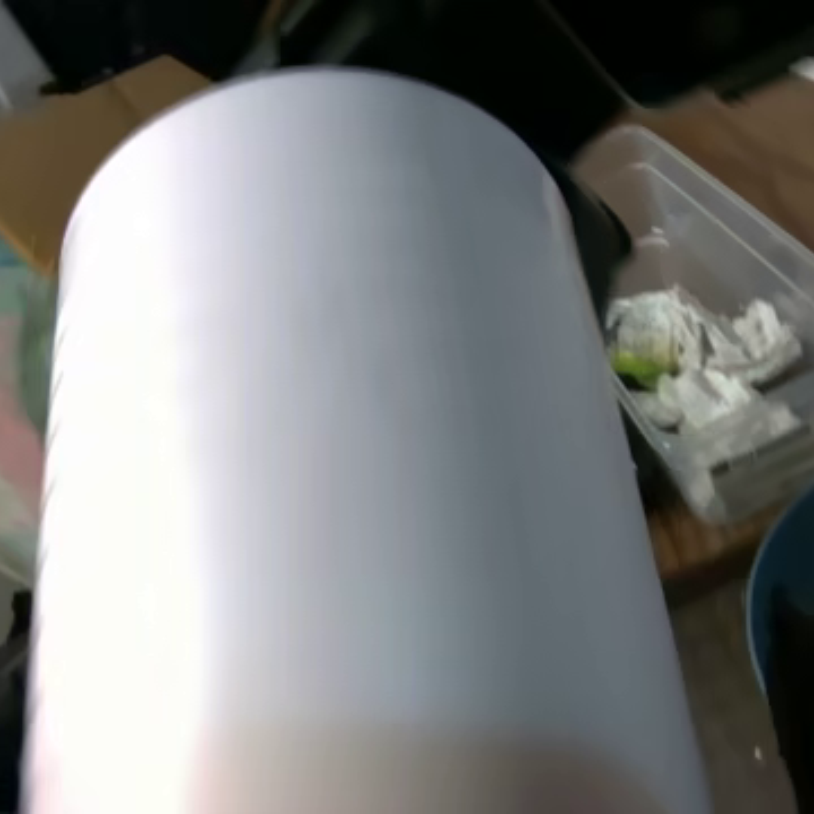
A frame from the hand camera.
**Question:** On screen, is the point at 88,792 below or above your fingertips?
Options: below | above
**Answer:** below

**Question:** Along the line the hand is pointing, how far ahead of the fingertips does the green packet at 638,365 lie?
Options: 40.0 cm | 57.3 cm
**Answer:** 40.0 cm

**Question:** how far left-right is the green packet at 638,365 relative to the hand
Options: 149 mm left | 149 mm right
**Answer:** 149 mm right

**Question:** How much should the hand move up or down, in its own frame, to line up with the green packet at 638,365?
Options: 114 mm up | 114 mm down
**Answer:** 114 mm down

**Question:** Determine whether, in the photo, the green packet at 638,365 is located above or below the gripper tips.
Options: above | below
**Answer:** above

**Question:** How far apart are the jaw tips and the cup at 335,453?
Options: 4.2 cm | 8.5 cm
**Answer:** 4.2 cm

